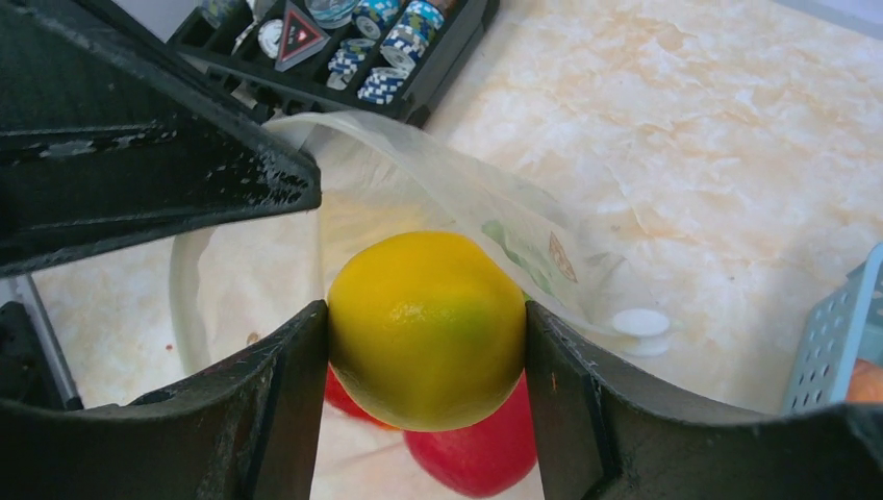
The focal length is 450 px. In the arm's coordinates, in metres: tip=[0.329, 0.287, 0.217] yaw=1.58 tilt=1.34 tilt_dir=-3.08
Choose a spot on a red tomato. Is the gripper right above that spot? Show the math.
Red tomato: at (479, 457)
Spot straight below the gripper: (429, 315)
Gap right in the picture ≈ 0.001 m
Gap up in the picture ≈ -0.039 m
Picture right, in the arm's axes = (cos(yaw), sin(yaw)) = (cos(1.58), sin(1.58)) = (-0.009, 1.000)
Picture up, in the arm's axes = (-sin(yaw), cos(yaw)) = (-1.000, -0.009)
Move = gap right * picture right + gap up * picture up = 0.001 * (-0.009, 1.000) + (-0.039) * (-1.000, -0.009) = (0.039, 0.001) m
Goal = tip + move = (0.329, 0.287) + (0.039, 0.001) = (0.368, 0.288) m
Length of the move = sqrt(0.039^2 + 0.001^2) = 0.039 m
Lined up (within 0.02 m)? 0.039 >= 0.02, so no
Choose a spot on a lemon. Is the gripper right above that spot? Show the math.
Lemon: at (427, 320)
Spot straight below the gripper: (429, 315)
Gap right in the picture ≈ 0.007 m
Gap up in the picture ≈ -0.011 m
Picture right, in the arm's axes = (cos(yaw), sin(yaw)) = (cos(1.58), sin(1.58)) = (-0.009, 1.000)
Picture up, in the arm's axes = (-sin(yaw), cos(yaw)) = (-1.000, -0.009)
Move = gap right * picture right + gap up * picture up = 0.007 * (-0.009, 1.000) + (-0.011) * (-1.000, -0.009) = (0.011, 0.007) m
Goal = tip + move = (0.329, 0.287) + (0.011, 0.007) = (0.340, 0.294) m
Length of the move = sqrt(0.011^2 + 0.007^2) = 0.013 m
Lined up (within 0.02 m)? 0.013 < 0.02, so yes
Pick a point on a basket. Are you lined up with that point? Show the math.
Basket: at (841, 339)
Spot straight below the gripper: (429, 315)
Gap right in the picture ≈ 0.186 m
Gap up in the picture ≈ 0.015 m, after correcting for the viewing angle (in raw pixels, the point is below the landing spot)
Picture right, in the arm's axes = (cos(yaw), sin(yaw)) = (cos(1.58), sin(1.58)) = (-0.009, 1.000)
Picture up, in the arm's axes = (-sin(yaw), cos(yaw)) = (-1.000, -0.009)
Move = gap right * picture right + gap up * picture up = 0.186 * (-0.009, 1.000) + 0.015 * (-1.000, -0.009) = (-0.017, 0.186) m
Goal = tip + move = (0.329, 0.287) + (-0.017, 0.186) = (0.312, 0.473) m
Length of the move = sqrt((-0.017)^2 + 0.186^2) = 0.187 m
Lined up (within 0.02 m)? 0.187 >= 0.02, so no
